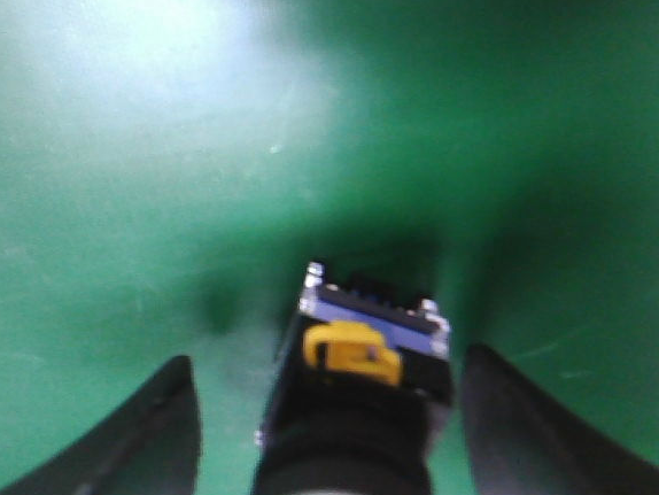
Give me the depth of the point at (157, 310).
That's 12.8 centimeters.
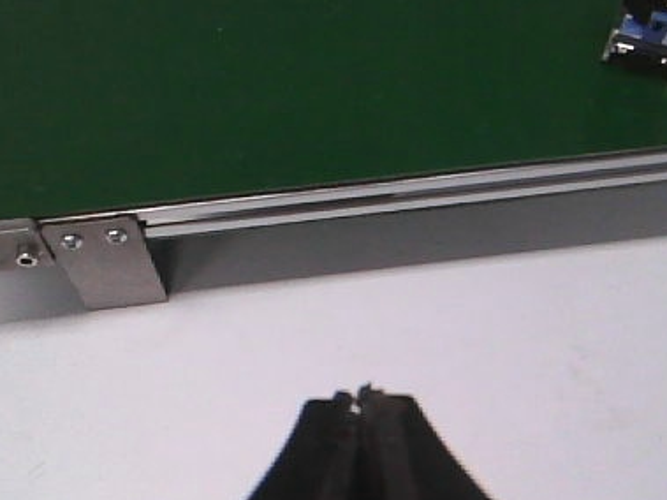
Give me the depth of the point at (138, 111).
That's 33.0 centimeters.
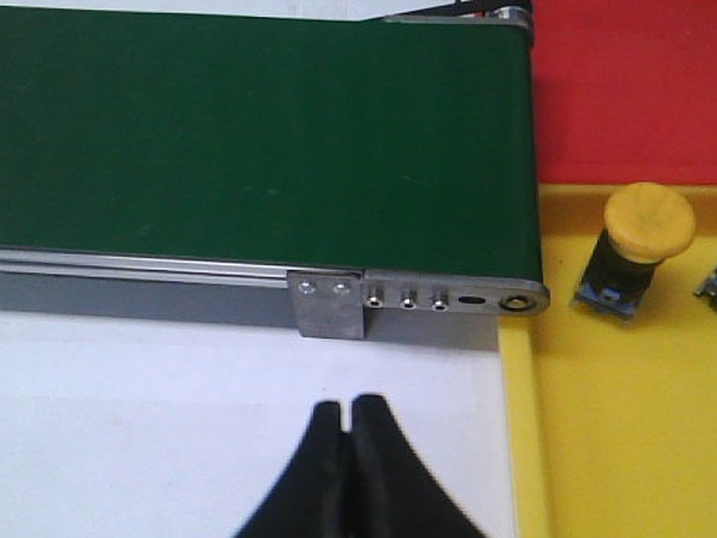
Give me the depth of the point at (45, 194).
That's 32.0 centimeters.
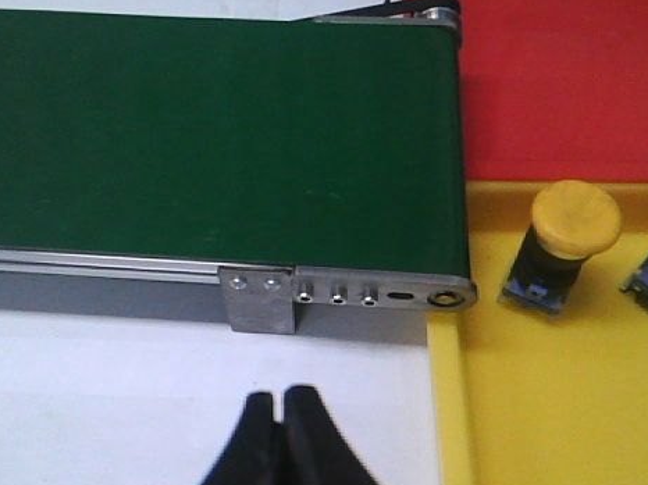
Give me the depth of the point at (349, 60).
That's 35.8 centimeters.
